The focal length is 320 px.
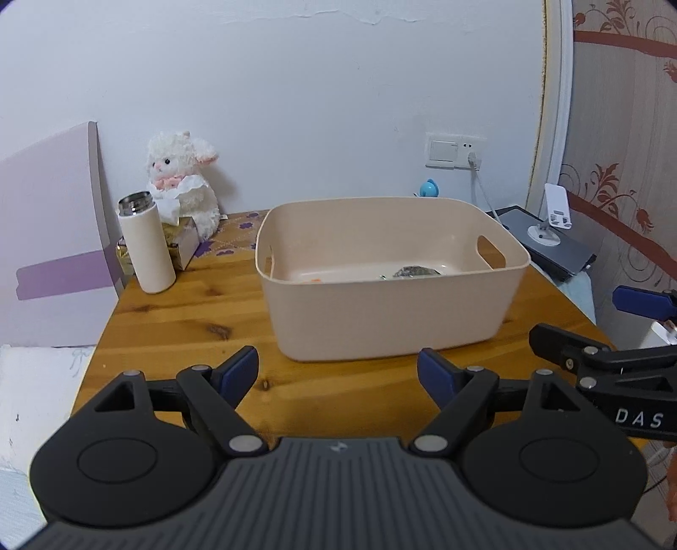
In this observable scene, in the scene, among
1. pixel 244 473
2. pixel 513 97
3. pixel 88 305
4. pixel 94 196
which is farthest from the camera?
pixel 513 97

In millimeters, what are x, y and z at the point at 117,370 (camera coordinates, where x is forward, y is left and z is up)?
(310, 278, -117)

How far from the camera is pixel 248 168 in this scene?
65.7 cm

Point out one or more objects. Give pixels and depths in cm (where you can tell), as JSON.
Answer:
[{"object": "beige plastic bin", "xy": [393, 313], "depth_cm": 28.7}, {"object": "blue toy", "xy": [430, 188], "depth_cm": 69.4}, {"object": "phone stand", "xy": [546, 245], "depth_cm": 66.8}, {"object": "dark green packet", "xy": [412, 270]}, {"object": "purple board", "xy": [50, 236]}, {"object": "white bottle", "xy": [146, 245], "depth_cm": 40.0}]

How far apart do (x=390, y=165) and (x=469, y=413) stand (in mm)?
728

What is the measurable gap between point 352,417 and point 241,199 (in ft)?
1.872

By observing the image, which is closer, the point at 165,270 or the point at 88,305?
the point at 165,270

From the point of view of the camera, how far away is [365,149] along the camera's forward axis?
69.4 cm

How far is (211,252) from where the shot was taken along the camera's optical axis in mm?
548

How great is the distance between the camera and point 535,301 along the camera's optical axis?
0.431 meters

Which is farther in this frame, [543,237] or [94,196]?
[543,237]

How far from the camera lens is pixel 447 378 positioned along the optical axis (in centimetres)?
11.0

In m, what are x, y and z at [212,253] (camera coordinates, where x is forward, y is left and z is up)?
(0.548, 0.235, 0.043)

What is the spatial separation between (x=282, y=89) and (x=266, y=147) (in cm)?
13.4

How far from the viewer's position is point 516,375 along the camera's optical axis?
314 millimetres

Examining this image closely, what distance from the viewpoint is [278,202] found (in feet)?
2.358

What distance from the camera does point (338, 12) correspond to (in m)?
0.499

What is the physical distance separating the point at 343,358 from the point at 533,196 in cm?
88.4
